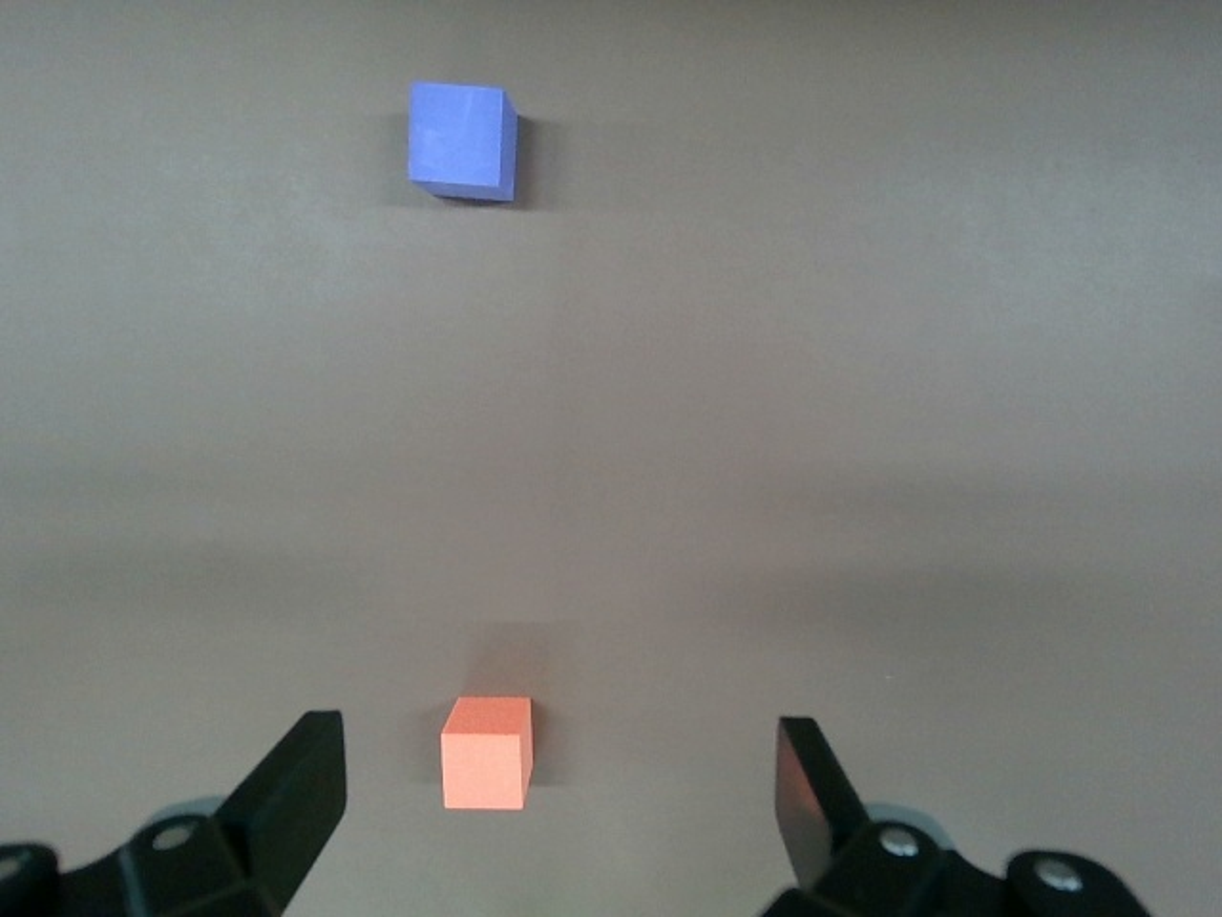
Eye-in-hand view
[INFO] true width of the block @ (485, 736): 6.8 centimeters.
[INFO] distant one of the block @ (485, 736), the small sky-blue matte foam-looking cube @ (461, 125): The block.
